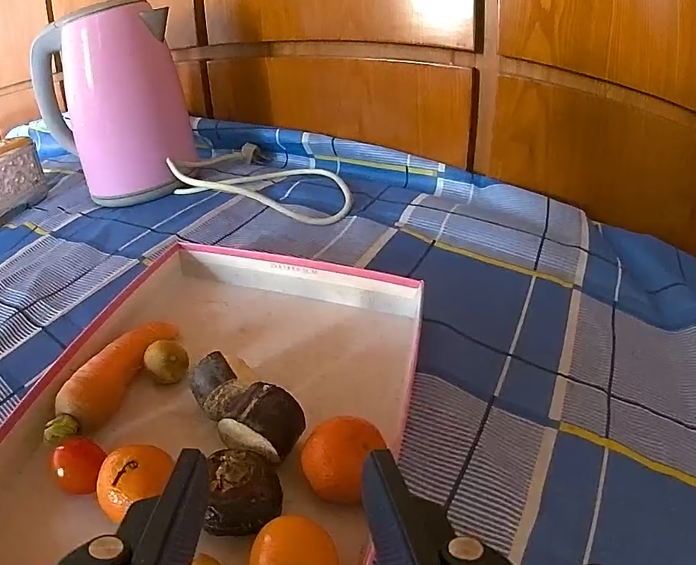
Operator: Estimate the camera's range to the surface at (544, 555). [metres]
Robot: 0.173 metres
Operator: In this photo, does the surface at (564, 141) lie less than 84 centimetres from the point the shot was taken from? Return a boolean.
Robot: true
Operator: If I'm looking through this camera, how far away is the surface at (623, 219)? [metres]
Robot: 0.454 metres
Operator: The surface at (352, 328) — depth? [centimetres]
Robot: 30.2 centimetres
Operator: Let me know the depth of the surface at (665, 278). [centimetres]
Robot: 35.9 centimetres
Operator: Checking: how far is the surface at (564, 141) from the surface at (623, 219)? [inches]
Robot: 4.3 inches
